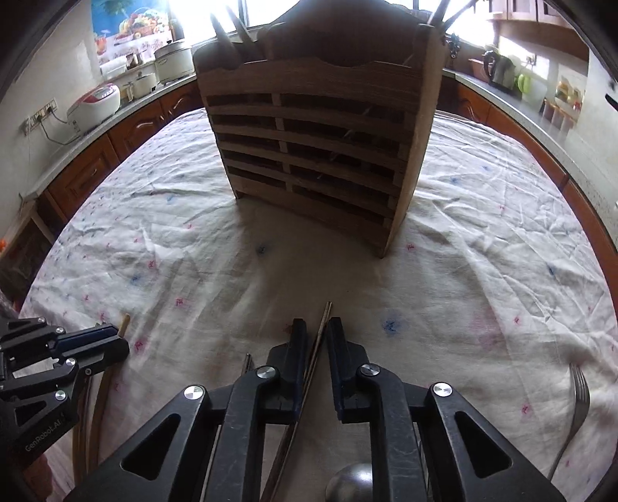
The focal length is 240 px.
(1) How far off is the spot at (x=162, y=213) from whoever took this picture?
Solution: 197 mm
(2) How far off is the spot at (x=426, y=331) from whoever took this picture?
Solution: 123 mm
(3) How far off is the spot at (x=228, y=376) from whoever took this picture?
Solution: 113 mm
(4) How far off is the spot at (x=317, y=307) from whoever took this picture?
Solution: 136 mm
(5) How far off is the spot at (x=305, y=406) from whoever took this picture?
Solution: 104 mm
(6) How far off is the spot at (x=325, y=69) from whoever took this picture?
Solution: 80 mm
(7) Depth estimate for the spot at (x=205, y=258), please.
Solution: 161 mm
